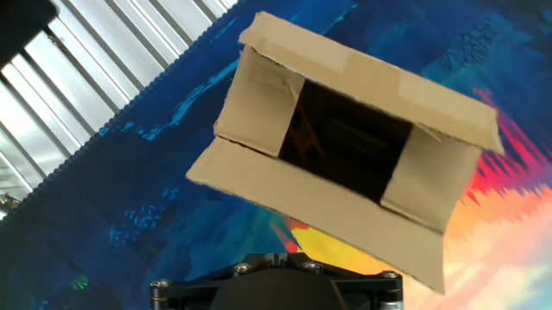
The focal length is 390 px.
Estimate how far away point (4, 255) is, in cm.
46.9
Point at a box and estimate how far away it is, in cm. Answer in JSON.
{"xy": [349, 142], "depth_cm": 43.4}
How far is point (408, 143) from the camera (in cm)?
31.6
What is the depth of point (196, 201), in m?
0.462
